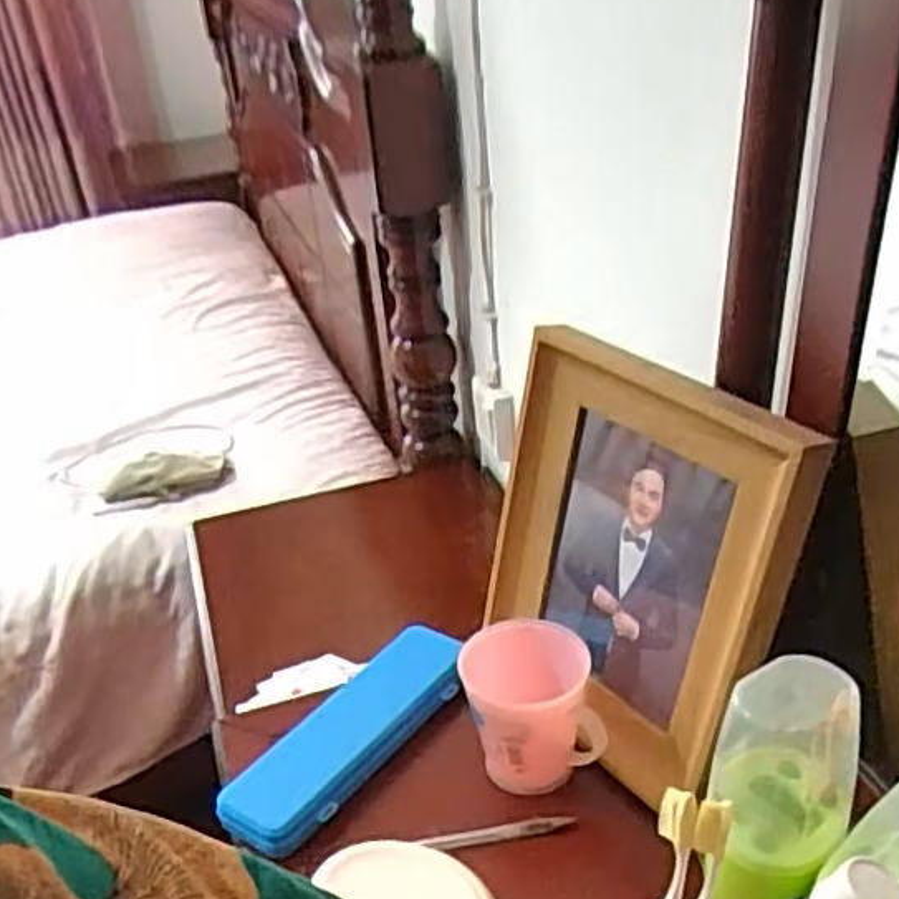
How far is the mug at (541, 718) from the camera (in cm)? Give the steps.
Endpoints: (502, 621), (551, 793)
True size ≈ 13.4 cm
Size in the image = √((551 - 502)² + (793 - 621)²) = 179 px
Focal length ≈ 1000 px
Distance from the camera = focal length × true size / size in the image = 1000 × 13.4 / 179 = 74.9 cm
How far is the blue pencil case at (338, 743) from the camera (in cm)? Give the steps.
Endpoints: (232, 841), (460, 642)
True size ≈ 24.2 cm
Size in the image = √((460 - 232)² + (841 - 642)²) = 303 px
Distance from the camera = focal length × true size / size in the image = 1000 × 24.2 / 303 = 79.9 cm
